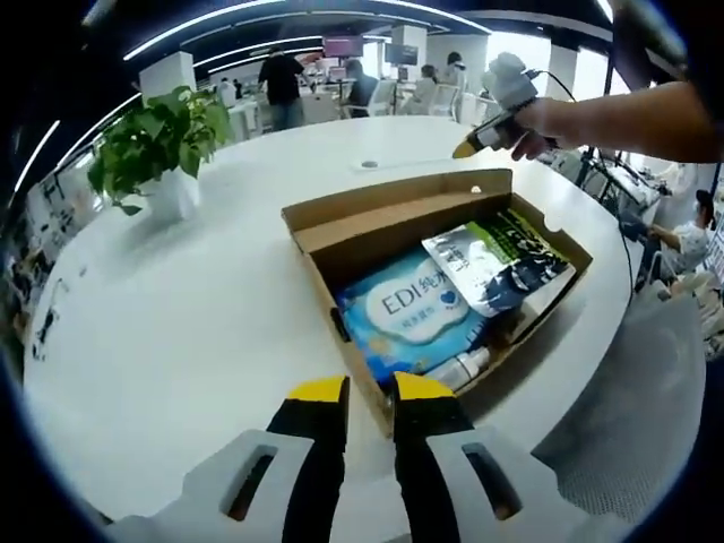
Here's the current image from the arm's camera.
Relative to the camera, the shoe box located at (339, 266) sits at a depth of 228 mm.
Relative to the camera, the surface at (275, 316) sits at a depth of 259 mm.
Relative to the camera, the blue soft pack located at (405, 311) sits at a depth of 219 mm.
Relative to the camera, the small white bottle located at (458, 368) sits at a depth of 186 mm.
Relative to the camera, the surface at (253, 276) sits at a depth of 301 mm.
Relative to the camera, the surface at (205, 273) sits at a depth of 304 mm.
